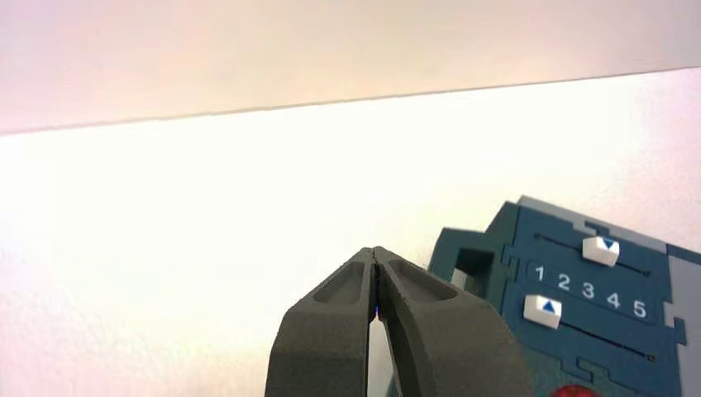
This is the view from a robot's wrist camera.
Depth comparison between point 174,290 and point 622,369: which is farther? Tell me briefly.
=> Point 174,290, by depth.
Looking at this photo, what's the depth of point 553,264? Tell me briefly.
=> I'd say 0.231 meters.
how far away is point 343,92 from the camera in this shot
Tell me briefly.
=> Looks like 0.422 meters.
